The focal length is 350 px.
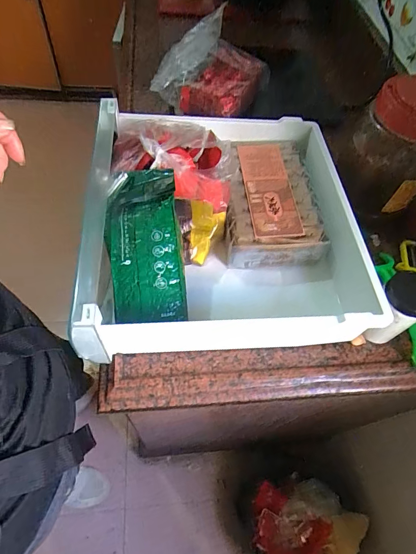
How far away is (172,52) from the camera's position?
2.084ft

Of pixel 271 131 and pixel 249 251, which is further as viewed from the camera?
pixel 271 131

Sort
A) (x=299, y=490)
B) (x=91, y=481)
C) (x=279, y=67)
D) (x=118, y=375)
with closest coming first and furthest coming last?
1. (x=118, y=375)
2. (x=299, y=490)
3. (x=91, y=481)
4. (x=279, y=67)

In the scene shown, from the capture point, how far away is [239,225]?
504 millimetres

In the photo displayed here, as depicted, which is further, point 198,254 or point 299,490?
point 299,490

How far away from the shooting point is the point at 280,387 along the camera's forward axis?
0.451 metres

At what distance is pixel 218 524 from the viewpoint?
1.029m

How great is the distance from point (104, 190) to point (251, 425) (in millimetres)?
926

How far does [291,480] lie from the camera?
952 mm

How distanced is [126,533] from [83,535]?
0.397 feet

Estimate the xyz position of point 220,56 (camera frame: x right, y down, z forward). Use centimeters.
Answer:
(2.6, -45.8, 72.5)

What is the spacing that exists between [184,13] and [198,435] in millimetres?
1321

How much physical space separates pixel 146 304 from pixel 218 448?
0.869 metres

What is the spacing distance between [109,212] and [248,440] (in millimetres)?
926

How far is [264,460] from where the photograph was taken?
42.30 inches

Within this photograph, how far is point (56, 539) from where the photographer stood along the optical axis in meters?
0.970

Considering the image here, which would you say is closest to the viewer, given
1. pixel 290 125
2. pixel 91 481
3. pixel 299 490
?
pixel 290 125

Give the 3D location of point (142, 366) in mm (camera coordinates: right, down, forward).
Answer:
(-83, 113, 445)

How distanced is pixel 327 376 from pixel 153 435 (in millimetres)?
831

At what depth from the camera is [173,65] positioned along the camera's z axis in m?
0.655

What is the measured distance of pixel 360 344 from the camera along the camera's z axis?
0.486 meters

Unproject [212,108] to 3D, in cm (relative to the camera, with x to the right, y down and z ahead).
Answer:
(0.9, -32.5, 67.4)

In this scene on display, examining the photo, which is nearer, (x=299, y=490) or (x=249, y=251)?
(x=249, y=251)
